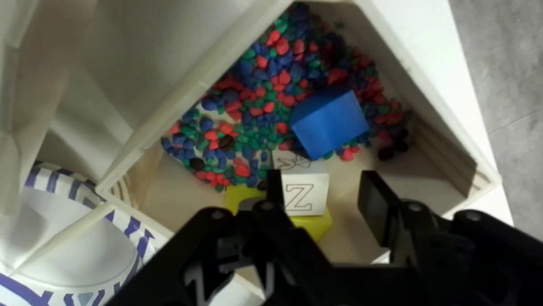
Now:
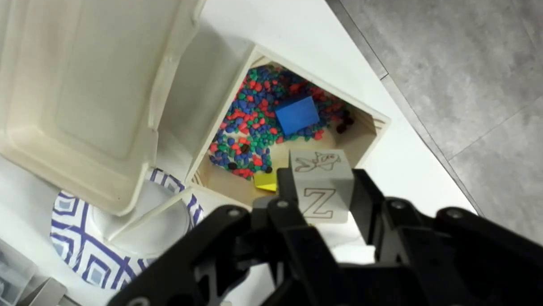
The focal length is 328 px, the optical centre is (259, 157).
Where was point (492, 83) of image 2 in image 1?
[509, 80]
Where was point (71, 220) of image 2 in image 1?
out of view
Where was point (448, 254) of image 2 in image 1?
on the gripper
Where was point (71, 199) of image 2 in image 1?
out of view
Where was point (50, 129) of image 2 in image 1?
out of view
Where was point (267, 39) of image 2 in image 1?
out of view
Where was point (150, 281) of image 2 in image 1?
on the gripper
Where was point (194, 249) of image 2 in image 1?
on the gripper
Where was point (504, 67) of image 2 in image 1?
[526, 65]
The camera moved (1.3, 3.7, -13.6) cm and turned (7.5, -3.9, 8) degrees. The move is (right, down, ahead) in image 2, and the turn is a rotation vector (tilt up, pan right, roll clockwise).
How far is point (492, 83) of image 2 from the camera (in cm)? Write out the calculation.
Match in image 1: (509, 80)
Lens distortion: small
With the camera's turn undone = (509, 80) rotated by (-7.5, 3.9, -8) degrees = (527, 85)
Shift in x = 527 - 492 = 35 px
Pixels from centre = 527 - 259 = 268 px
Depth = (focal length * move right - pixels from centre * move ahead) / shift = (328 * 1.3 - 268 * (-13.6)) / 35 = (426.4 - (-3644.8)) / 35 = 4071.2 / 35 = 116.3 cm
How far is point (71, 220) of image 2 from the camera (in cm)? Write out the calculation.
Match in image 1: out of view, so can't triangulate
Estimated depth ≈ 32.8 cm
